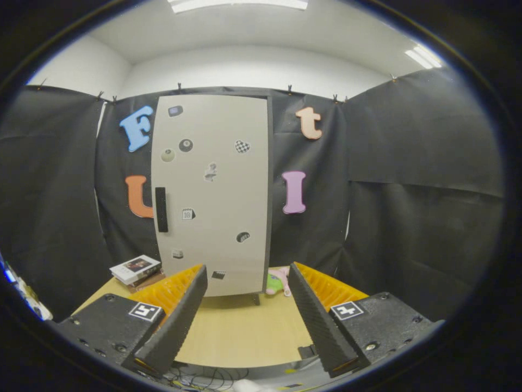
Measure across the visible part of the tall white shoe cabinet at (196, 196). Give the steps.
Real size ≈ 38.9 cm
Edge pixels: (151, 196), (269, 196)
Apparent size = 269 − 151 = 118 px
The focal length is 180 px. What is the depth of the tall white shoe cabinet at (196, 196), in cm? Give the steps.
Depth = focal length × real size / apparent size = 180 × 38.9 / 118 = 59.3 cm
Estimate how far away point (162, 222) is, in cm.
54.6
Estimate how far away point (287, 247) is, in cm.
126.1
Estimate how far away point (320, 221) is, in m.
1.24
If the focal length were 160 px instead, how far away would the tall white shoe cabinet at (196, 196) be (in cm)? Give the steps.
Depth = focal length × real size / apparent size = 160 × 38.9 / 118 = 52.7 cm
